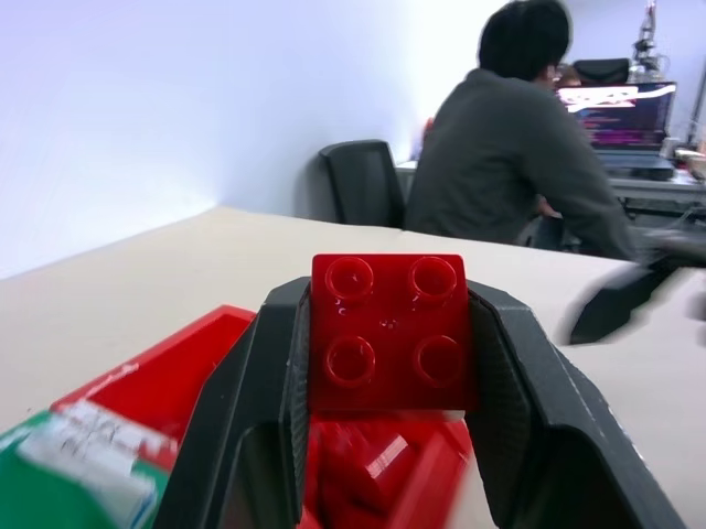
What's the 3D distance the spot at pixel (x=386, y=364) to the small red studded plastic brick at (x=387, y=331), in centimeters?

0.6

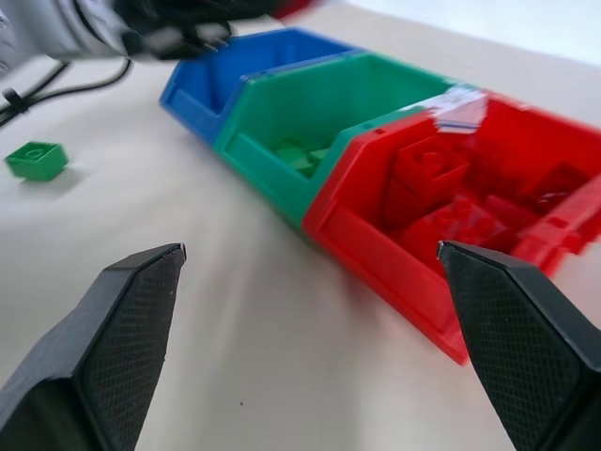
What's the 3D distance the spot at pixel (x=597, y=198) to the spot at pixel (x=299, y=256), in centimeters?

17.3

